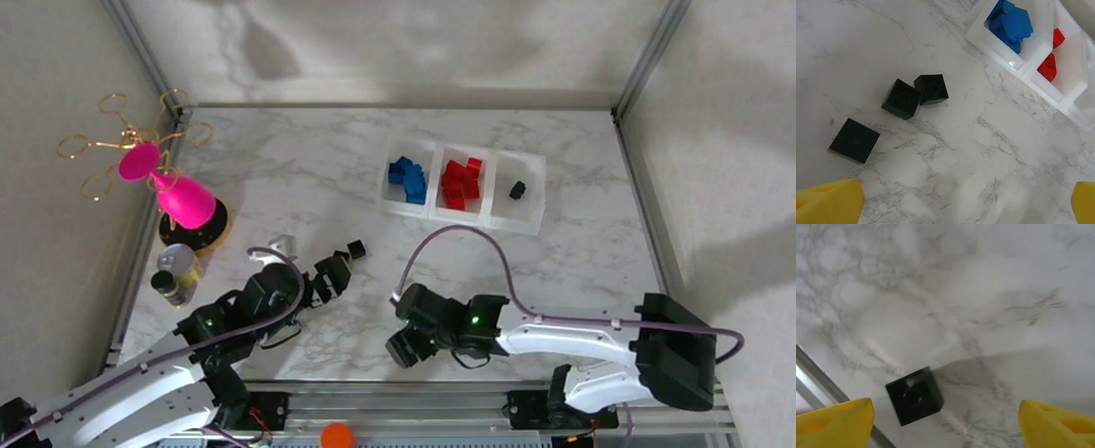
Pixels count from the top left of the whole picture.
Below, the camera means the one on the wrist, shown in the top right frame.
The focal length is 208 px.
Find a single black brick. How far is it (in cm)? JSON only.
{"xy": [854, 140], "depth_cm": 18.6}
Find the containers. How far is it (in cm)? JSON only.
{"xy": [981, 37], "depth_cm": 29.8}
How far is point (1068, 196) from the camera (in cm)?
41.7
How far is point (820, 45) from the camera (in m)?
0.203
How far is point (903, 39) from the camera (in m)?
0.262
